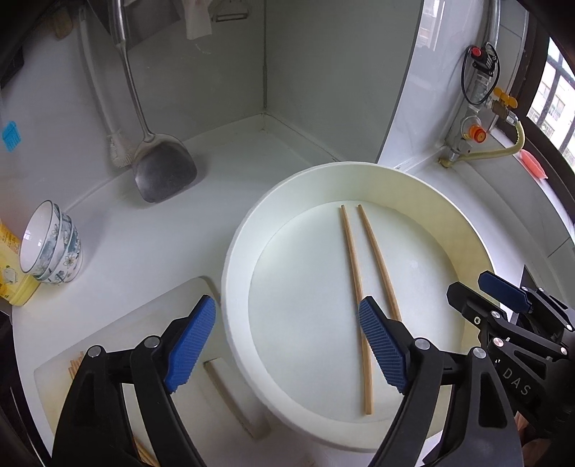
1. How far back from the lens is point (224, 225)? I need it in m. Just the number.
0.282
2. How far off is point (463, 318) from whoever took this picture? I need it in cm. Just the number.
19.3
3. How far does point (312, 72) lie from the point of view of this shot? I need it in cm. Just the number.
24.8
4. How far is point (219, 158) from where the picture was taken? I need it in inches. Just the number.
14.1
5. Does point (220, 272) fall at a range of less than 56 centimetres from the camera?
yes
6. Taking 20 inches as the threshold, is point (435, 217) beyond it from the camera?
no
